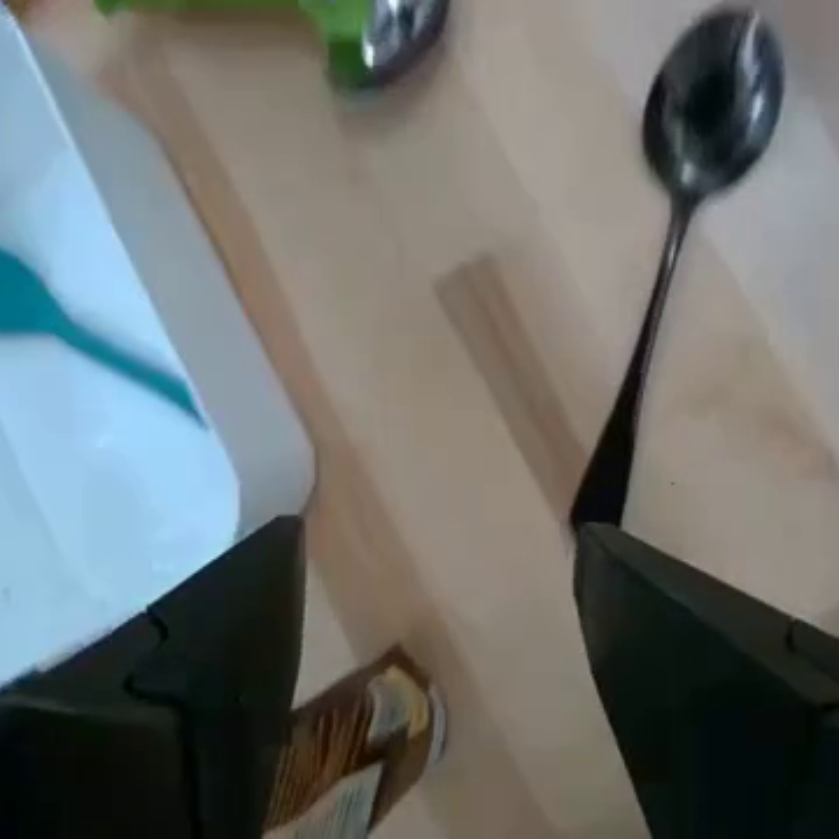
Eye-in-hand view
Prompt: After turning the printed photo 180 degrees, which side of the orange packet located at column 355, row 744 is the black spoon located at column 677, row 213 on, left or right?
Response: left

Prompt: Would sliding the black spoon located at column 677, row 213 rightward in the image start closing the horizontal gap to the orange packet located at column 355, row 744?
Response: no

Prompt: Cropping away the lower part of the picture bit by bit, which of the orange packet located at column 355, row 744 or the black spoon located at column 677, row 213 is the last to remain?
Response: the black spoon

Prompt: Trimming the image upward from its lower edge, which of the orange packet located at column 355, row 744 or the black spoon located at column 677, row 213 is the first to be trimmed off?
Response: the orange packet

